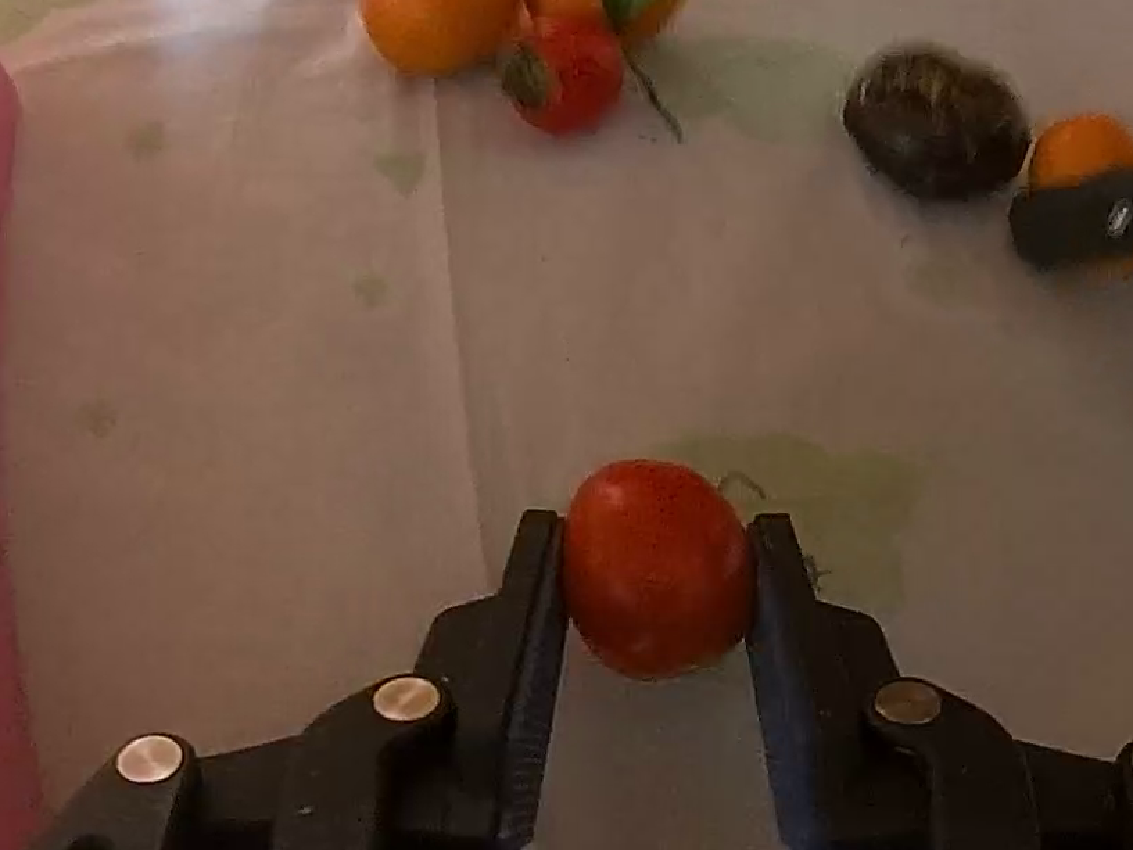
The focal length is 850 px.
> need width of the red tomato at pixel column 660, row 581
1.0 inches
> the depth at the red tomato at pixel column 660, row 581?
4.0 inches
